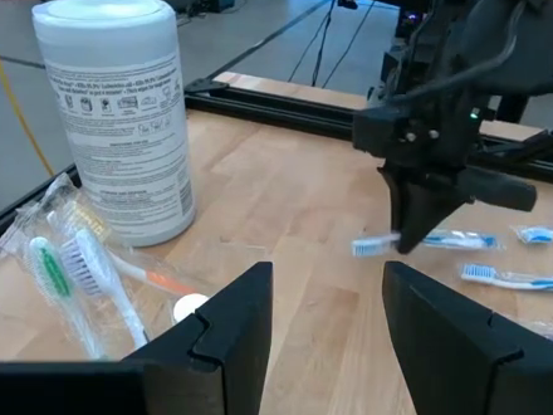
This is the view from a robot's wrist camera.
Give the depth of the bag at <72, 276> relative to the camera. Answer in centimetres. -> 17.6
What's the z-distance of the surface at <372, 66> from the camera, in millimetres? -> 3334
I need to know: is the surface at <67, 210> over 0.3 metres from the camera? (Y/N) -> N
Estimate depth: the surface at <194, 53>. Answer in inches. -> 136.7
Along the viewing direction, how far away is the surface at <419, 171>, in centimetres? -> 33.0
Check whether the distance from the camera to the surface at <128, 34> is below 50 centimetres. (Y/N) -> Y
